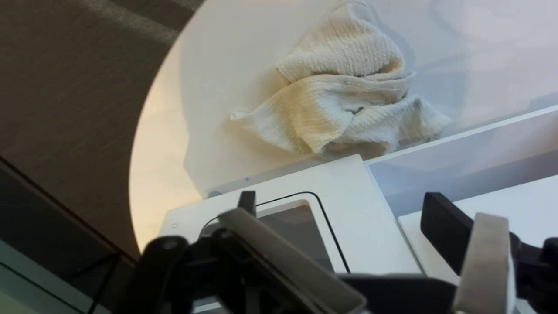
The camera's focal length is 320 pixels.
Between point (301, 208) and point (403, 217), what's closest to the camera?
Point (403, 217).
